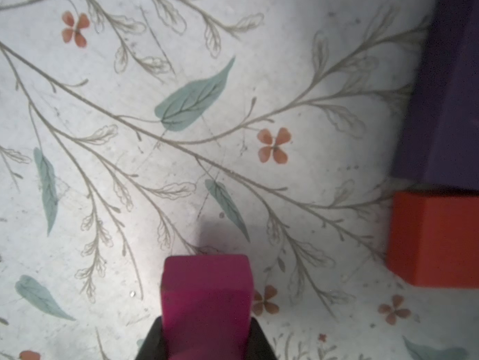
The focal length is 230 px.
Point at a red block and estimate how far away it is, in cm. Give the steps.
Pixel: (452, 232)
Edge pixels: (449, 287), (455, 192)
Span in the image = sqrt((455 - 449)**2 + (287 - 192)**2) = 95 px
Physical span ~ 3.0 cm
Distance from the camera = focal length * physical span / span in the image = 230 * 3.0 / 95 = 7.3 cm
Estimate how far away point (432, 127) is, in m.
0.073
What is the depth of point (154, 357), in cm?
7.2
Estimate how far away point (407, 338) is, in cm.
9.8
